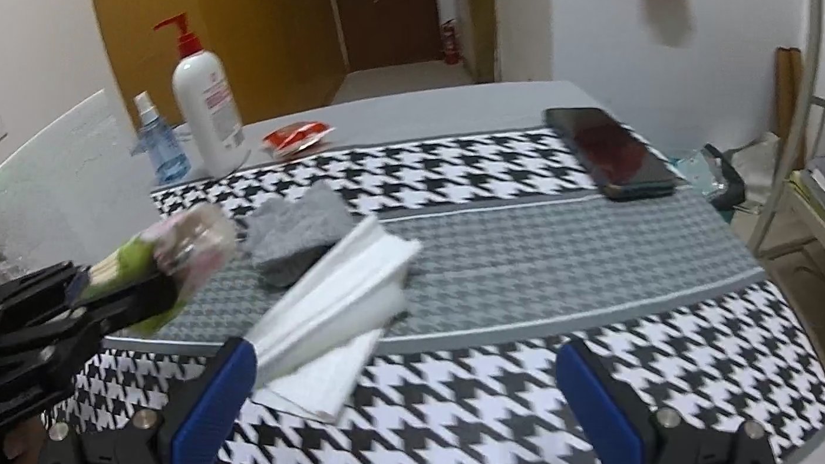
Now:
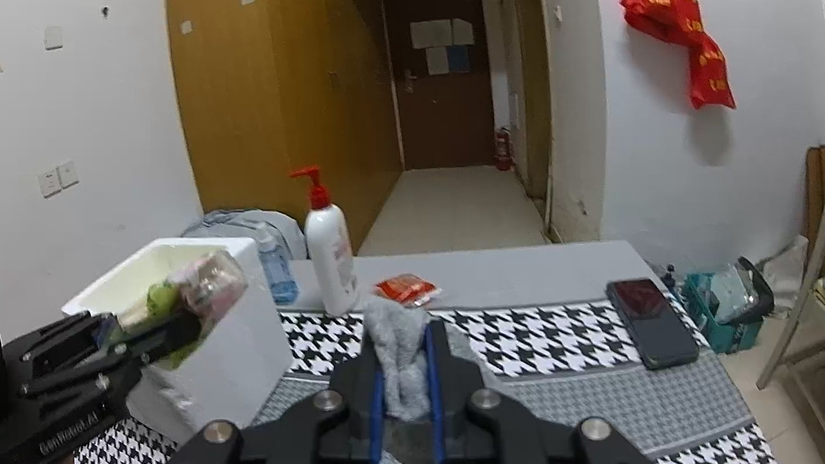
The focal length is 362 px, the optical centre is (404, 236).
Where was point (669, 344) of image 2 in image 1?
[634, 171]
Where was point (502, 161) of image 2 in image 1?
[450, 54]
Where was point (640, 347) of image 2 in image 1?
[595, 173]
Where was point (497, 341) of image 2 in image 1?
[398, 173]
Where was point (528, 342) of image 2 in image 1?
[439, 171]
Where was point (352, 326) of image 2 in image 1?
[233, 184]
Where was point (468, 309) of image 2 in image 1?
[367, 146]
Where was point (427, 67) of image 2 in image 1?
out of view
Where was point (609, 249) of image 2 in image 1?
[548, 87]
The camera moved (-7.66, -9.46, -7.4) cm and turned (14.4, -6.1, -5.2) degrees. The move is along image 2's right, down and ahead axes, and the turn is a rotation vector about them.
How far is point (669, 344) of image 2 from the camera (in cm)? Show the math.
Match in image 1: (634, 171)
Lens distortion: too large to triangulate
Depth by eye ≈ 31.1 cm
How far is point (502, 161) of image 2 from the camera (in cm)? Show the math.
Match in image 1: (450, 54)
Lens distortion: too large to triangulate
Depth by eye ≈ 357.8 cm
